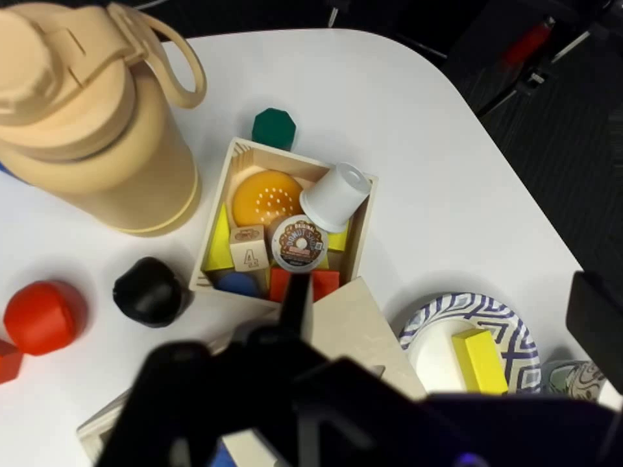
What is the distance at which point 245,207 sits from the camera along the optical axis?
0.438 meters

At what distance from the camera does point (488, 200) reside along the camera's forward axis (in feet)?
1.641

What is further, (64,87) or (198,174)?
(198,174)

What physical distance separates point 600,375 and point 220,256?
34.7 centimetres

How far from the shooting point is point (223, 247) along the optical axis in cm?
41.9

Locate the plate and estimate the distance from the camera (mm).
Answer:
(520, 347), 456 mm

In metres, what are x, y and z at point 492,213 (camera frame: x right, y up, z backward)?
(0.195, 0.022, -0.499)

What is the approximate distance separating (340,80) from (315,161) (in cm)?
12.9

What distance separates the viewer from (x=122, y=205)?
12.60 inches

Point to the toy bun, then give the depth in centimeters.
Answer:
(264, 197), 43.7 centimeters

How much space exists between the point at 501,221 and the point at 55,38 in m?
0.430

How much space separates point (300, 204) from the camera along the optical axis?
0.402 metres

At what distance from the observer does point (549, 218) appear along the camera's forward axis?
4.424 ft

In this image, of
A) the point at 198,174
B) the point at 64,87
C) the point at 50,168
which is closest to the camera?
the point at 64,87

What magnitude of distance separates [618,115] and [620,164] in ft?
0.527

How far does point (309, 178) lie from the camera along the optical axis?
0.448 metres

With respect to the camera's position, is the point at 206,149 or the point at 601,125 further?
the point at 601,125

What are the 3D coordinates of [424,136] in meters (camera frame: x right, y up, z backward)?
(0.120, 0.103, -0.499)

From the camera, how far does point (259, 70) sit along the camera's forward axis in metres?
0.479
